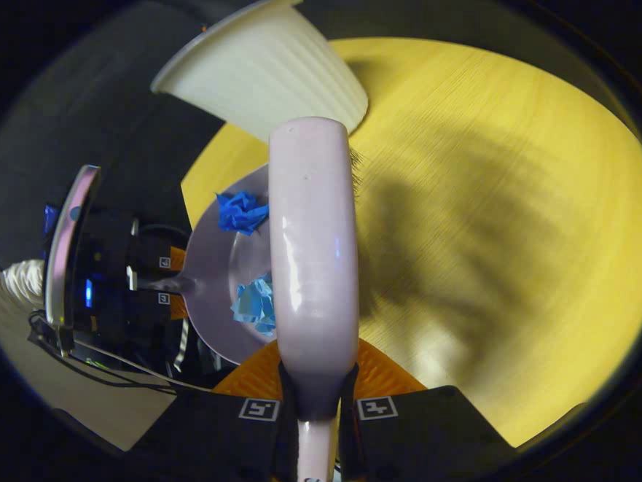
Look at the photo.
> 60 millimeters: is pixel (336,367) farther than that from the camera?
yes
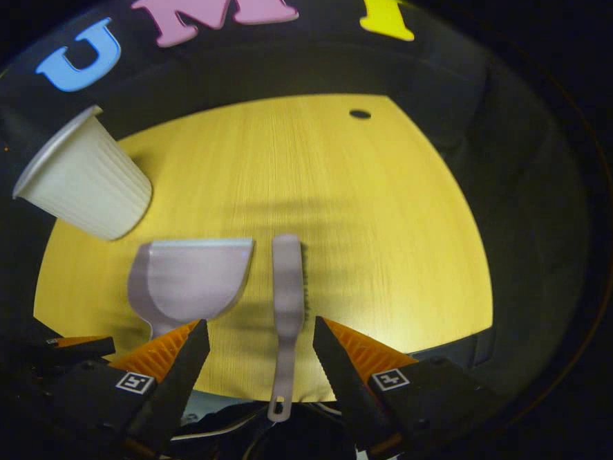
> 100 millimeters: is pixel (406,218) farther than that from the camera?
yes
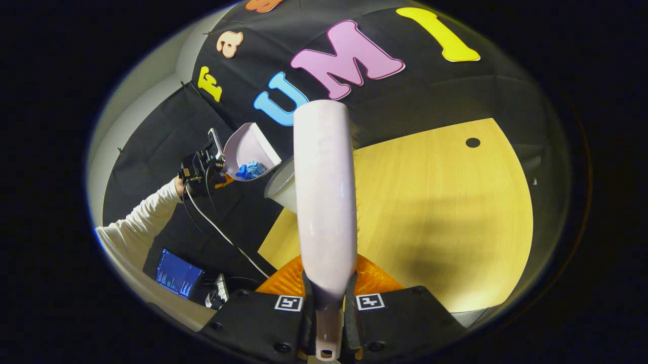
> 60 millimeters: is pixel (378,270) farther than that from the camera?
yes
